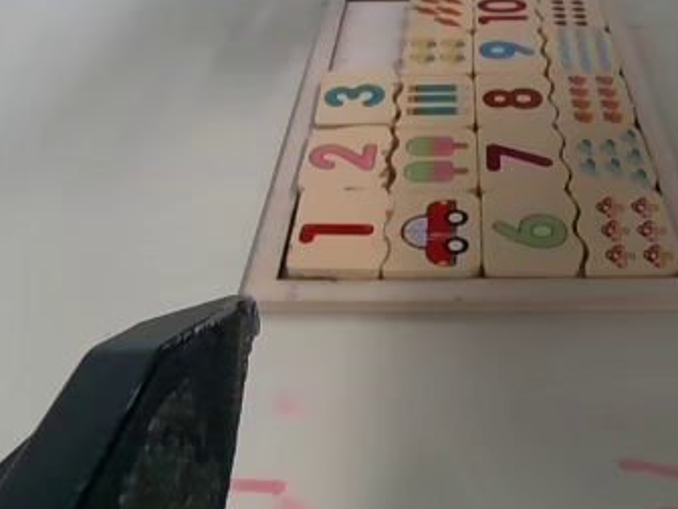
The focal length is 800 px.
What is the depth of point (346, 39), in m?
0.34
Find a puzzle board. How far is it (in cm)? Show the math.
Position in the image: (479, 156)
Endpoints: (281, 155), (670, 149)
Span in the image = √((670 − 281)² + (155 − 149)²) = 389 px
Real span ≈ 13.5 cm
Depth = focal length × real span ÷ span in the image = 800 × 13.5 ÷ 389 = 27.8 cm
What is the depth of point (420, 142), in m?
0.28
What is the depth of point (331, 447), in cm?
18.7
